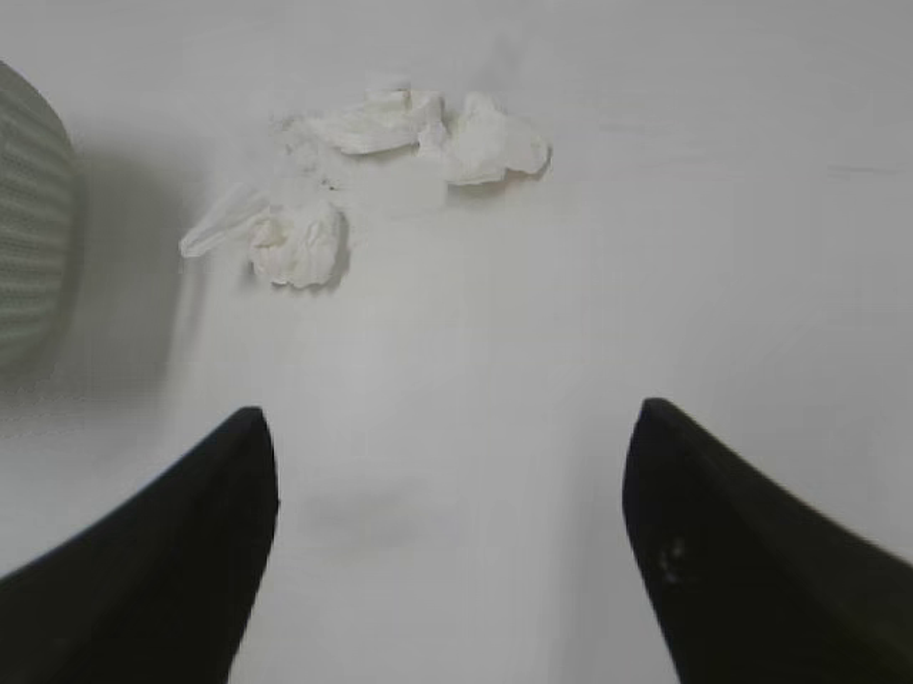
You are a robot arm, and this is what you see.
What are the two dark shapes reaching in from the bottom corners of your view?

They appear to be the fingers of my gripper.

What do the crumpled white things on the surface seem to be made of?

Thin paper or tissue

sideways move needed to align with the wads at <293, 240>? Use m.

Left 0.073 meters.

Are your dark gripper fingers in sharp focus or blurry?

Blurry

